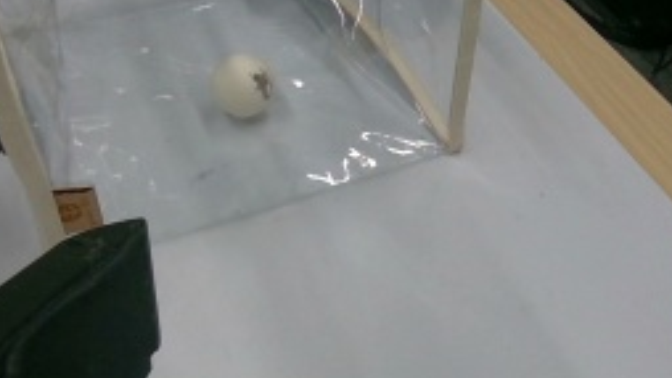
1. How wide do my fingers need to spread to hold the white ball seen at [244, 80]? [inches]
1.5 in wide.
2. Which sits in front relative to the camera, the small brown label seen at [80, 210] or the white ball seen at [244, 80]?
Closer: the small brown label
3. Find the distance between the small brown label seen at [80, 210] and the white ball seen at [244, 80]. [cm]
Just about 13.4 cm.
